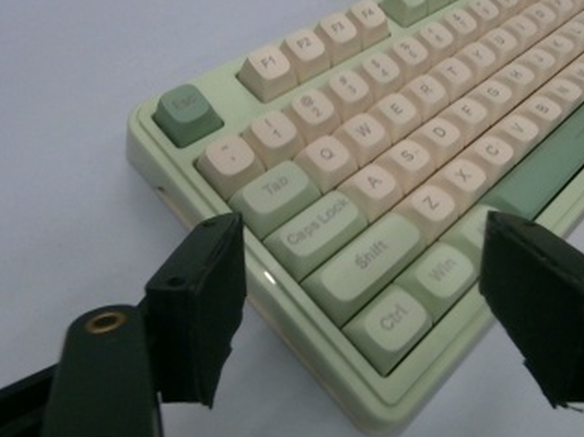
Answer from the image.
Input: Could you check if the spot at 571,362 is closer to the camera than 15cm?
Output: Yes
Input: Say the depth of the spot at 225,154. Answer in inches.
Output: Somewhere near 5.5in.
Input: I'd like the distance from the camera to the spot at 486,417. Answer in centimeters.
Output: Around 12.7cm.
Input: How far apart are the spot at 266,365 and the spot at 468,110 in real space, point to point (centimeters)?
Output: My estimate is 12.6cm.
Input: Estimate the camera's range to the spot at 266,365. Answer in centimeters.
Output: Maybe 13.6cm.
